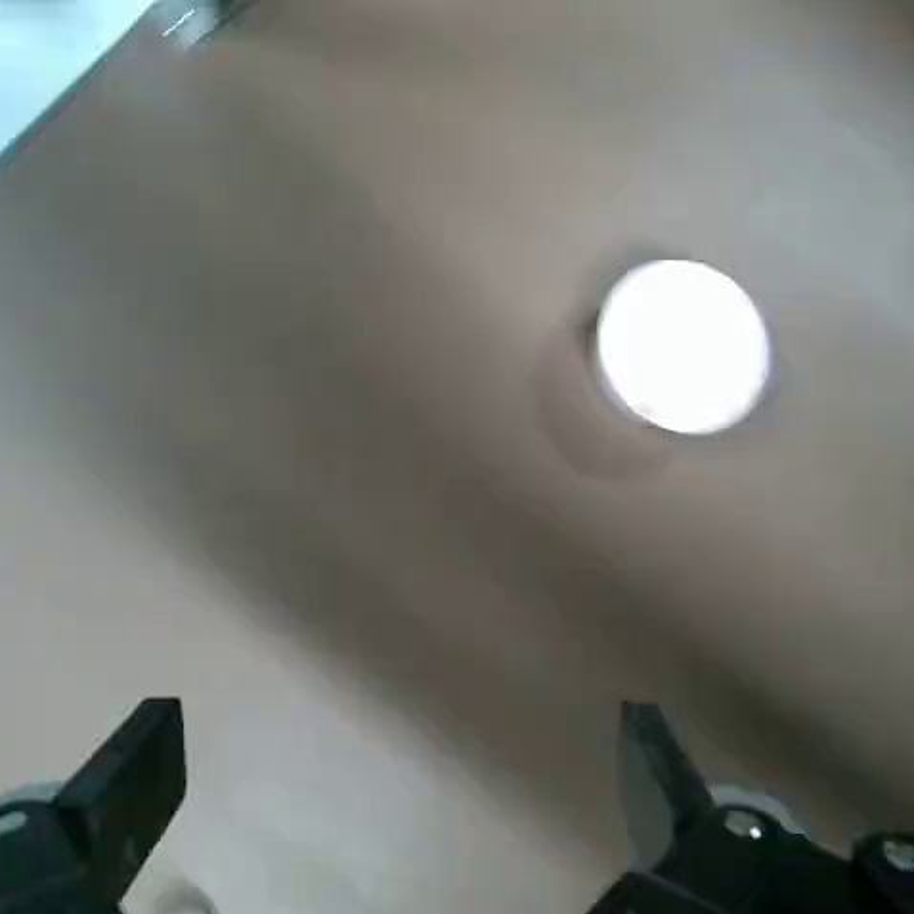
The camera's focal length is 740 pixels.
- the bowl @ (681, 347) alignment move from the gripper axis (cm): right: 16.9, then up: 9.0
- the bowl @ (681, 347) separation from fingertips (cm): 43.5
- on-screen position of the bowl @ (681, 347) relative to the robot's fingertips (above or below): above
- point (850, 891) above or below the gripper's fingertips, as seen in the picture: below
